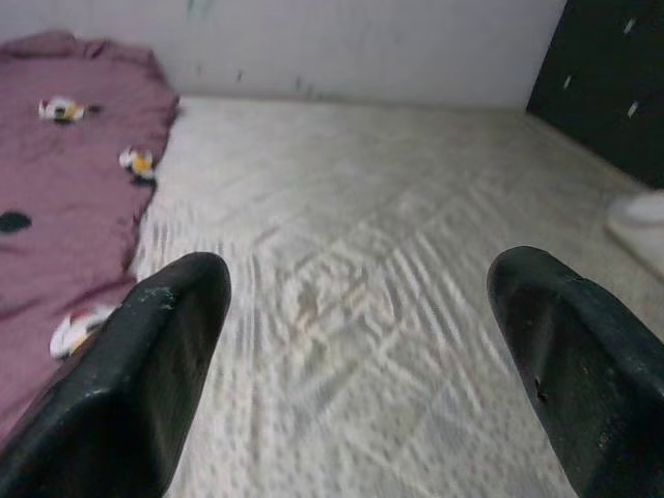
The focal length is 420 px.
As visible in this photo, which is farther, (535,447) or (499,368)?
(499,368)

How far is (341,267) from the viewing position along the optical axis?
2.269 ft

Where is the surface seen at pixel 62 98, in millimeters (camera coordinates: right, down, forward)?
(-631, -346, 977)

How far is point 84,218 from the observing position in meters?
0.687

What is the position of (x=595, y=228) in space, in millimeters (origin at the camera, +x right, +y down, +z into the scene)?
(553, -40, 902)

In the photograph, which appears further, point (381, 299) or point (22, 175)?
point (22, 175)

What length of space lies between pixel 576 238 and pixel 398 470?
65.0 cm

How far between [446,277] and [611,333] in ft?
2.151

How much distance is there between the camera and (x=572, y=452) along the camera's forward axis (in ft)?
0.237

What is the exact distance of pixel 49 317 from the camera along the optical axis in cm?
51.3

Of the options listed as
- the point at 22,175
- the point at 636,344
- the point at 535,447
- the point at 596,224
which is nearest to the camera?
the point at 636,344

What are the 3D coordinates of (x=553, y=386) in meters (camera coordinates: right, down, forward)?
(0.040, 0.025, 0.077)

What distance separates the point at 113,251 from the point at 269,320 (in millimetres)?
256

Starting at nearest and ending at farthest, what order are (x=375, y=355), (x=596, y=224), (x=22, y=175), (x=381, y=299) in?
(x=375, y=355)
(x=381, y=299)
(x=22, y=175)
(x=596, y=224)

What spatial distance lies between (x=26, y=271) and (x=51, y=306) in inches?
3.64

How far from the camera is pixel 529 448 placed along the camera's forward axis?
47.3 centimetres

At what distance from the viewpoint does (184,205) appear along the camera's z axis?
78.0 cm

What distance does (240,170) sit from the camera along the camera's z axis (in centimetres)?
90.9

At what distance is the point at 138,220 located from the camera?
719 millimetres

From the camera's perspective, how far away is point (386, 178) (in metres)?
0.959

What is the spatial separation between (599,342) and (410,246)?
70.6cm

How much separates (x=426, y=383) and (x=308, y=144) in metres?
0.705

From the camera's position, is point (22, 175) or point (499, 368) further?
point (22, 175)
